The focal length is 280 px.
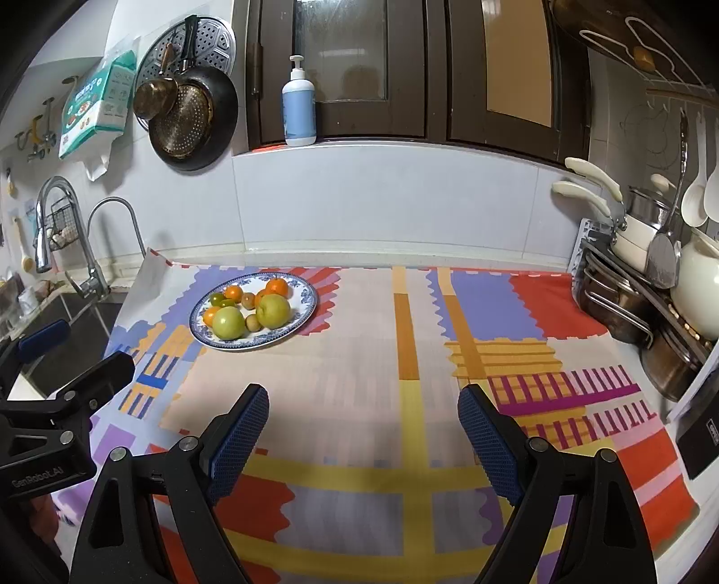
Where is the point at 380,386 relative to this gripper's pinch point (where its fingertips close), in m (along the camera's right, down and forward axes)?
(0.019, 0.053, 0.182)

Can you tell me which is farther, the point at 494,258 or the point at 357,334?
the point at 494,258

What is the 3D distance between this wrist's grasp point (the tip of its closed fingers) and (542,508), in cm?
9.7

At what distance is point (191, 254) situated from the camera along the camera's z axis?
553mm

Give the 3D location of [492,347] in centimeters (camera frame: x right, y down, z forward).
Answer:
(18.2, 5.6, 36.0)

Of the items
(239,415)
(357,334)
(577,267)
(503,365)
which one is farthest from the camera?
(577,267)

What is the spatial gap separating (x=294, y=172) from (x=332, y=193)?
8.4 centimetres

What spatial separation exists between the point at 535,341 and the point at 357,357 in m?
0.27

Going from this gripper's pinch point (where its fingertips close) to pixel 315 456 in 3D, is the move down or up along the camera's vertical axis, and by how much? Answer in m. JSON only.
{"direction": "down", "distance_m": 0.105}

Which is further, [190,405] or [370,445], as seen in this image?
[190,405]

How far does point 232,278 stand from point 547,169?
670mm

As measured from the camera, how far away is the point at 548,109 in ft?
1.24

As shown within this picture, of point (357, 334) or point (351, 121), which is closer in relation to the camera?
point (357, 334)

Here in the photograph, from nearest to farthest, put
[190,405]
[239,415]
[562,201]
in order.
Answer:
[239,415] → [190,405] → [562,201]

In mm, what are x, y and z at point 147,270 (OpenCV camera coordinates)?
(-467, -83, 458)

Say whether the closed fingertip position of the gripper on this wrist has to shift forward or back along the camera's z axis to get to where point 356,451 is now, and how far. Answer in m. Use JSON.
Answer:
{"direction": "forward", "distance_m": 0.112}

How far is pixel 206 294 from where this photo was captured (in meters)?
0.45

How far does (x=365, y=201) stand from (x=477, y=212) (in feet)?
0.70

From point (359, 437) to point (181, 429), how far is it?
203 mm

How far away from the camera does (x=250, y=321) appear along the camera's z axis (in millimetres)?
379

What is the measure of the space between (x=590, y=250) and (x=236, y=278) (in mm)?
710

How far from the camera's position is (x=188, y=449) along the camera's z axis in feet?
0.21

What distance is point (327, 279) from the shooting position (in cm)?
51.7

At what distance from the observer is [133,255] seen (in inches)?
22.00

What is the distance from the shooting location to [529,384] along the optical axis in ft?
0.98

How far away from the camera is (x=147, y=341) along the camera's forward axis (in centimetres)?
36.4

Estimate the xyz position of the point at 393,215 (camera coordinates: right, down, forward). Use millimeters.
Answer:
(55, -172, 491)
